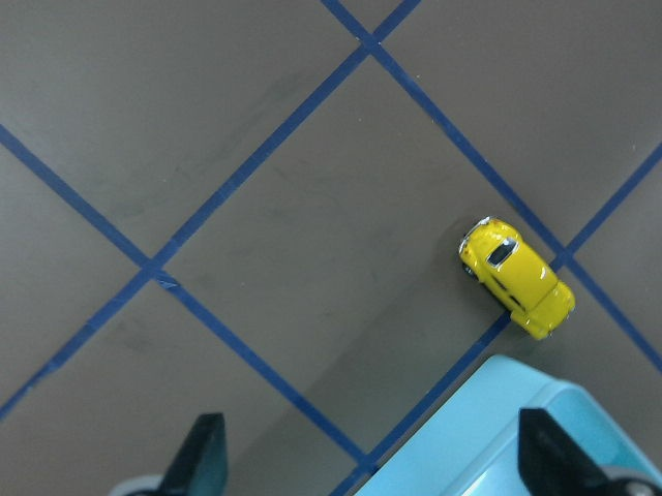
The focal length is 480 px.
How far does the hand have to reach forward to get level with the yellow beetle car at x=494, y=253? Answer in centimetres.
20.9
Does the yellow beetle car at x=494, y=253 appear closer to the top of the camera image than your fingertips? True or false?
True.
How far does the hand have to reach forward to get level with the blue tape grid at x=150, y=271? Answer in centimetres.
20.6
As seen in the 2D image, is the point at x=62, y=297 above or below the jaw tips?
Above.
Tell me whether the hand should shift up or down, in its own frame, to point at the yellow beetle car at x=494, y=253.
up
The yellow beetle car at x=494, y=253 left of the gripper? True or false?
False.
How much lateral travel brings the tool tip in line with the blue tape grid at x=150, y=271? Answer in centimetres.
left: 15.1
